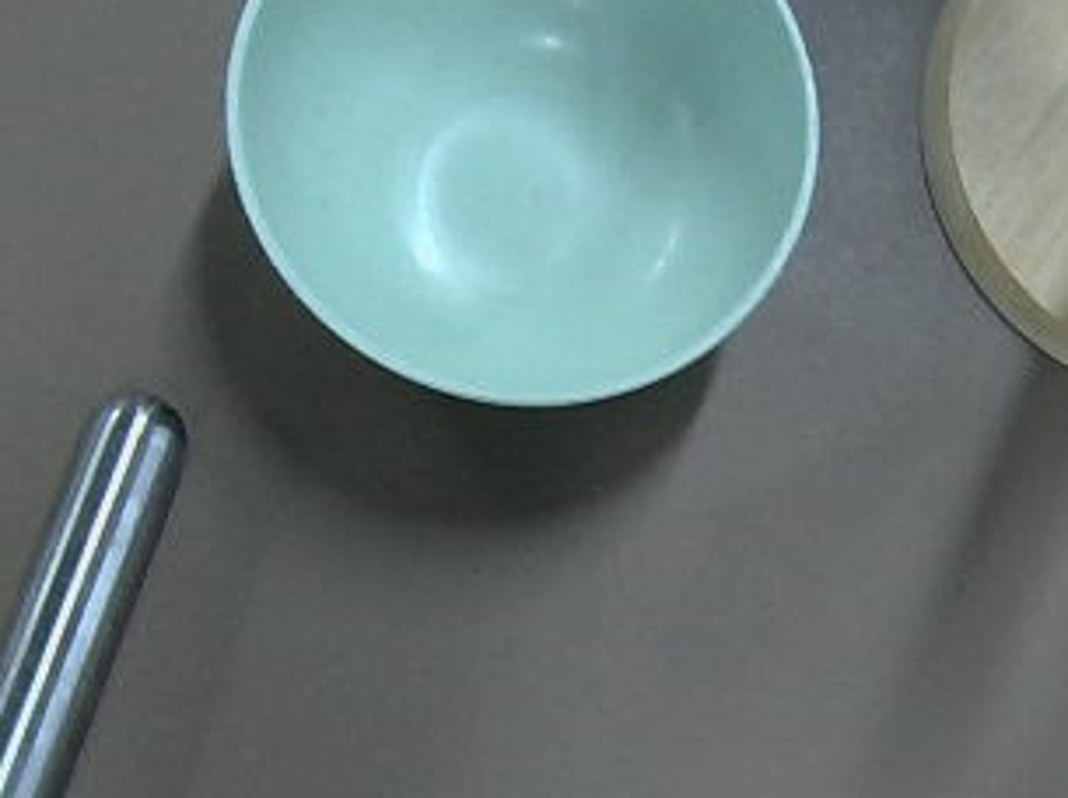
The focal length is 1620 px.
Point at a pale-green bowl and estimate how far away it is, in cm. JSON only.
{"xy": [523, 85], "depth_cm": 42.4}
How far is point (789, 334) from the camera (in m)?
0.432
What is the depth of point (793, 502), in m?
0.427
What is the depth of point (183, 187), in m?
0.415
